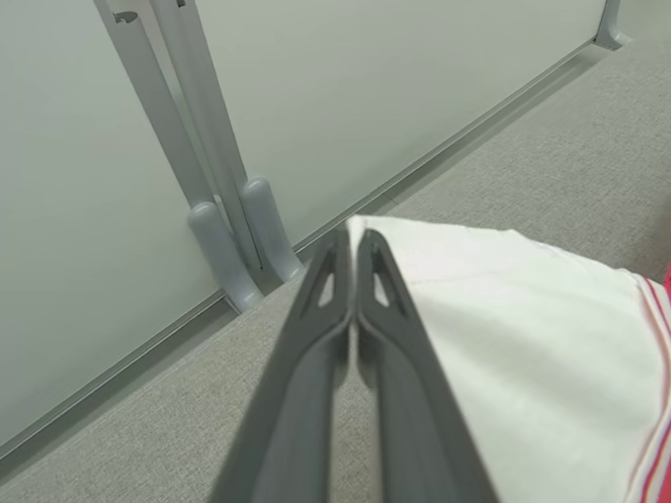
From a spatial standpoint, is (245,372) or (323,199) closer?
(245,372)

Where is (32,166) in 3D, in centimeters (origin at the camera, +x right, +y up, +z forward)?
(-28.0, 7.9, 43.7)

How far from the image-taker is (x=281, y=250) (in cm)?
69.1

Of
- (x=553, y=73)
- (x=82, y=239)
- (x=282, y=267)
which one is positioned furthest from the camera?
(x=553, y=73)

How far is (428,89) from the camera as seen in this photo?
2.458 ft

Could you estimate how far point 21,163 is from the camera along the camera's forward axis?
42.8 cm

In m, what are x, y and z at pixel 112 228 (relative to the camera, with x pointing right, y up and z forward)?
(-0.246, 0.025, 0.531)

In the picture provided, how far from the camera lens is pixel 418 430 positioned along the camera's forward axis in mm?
66

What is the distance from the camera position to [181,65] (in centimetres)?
47.0

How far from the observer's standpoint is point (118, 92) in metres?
0.450

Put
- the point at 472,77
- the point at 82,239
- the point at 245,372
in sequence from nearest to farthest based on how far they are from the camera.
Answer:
1. the point at 245,372
2. the point at 82,239
3. the point at 472,77

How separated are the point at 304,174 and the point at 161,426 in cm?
43.6

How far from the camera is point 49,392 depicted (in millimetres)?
603

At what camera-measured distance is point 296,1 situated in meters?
0.505

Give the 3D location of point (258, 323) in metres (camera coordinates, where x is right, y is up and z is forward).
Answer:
(-0.054, -0.050, 0.344)

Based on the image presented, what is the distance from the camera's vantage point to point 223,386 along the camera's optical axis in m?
0.306

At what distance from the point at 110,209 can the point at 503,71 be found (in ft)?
2.371

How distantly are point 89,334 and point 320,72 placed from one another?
1.407ft

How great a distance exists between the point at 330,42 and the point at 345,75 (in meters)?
0.055

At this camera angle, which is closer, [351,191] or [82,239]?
[82,239]

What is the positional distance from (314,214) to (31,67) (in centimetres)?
42.5

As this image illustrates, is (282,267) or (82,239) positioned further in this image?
(282,267)

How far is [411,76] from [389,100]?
4.9cm
